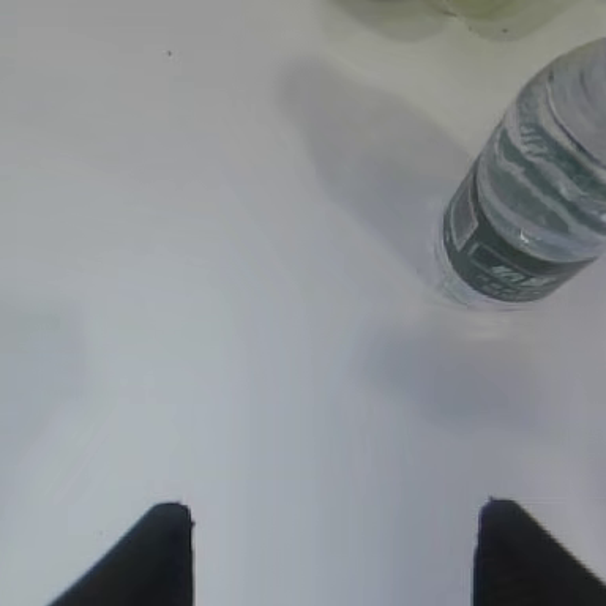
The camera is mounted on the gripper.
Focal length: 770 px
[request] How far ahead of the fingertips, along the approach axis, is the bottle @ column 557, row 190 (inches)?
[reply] 5.6
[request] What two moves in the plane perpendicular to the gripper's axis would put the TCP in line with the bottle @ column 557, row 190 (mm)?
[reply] 70 to the right and 34 up
